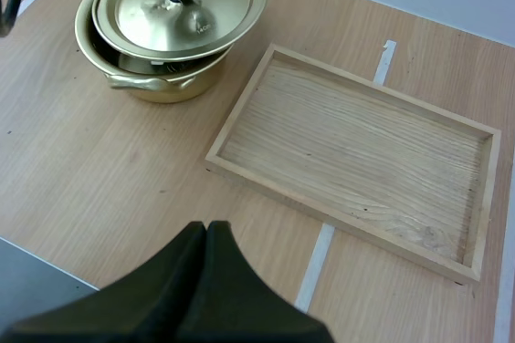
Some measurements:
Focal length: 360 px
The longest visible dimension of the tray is 26.0 cm.
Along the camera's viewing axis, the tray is 36.4 cm out.
